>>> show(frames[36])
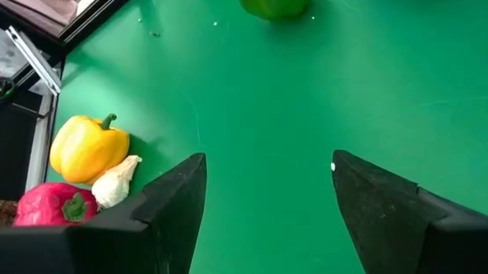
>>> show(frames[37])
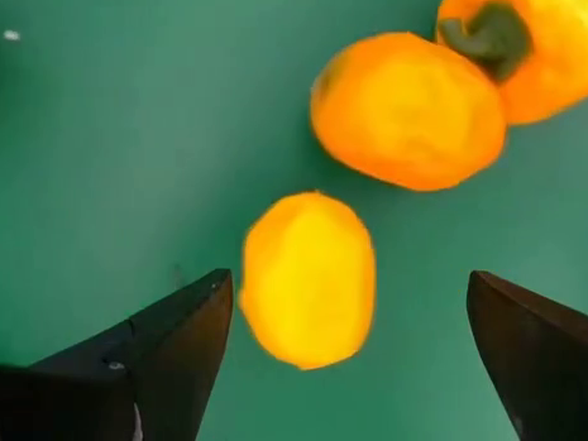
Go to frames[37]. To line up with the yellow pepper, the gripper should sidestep right.
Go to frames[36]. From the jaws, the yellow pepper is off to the left as seen in the photo.
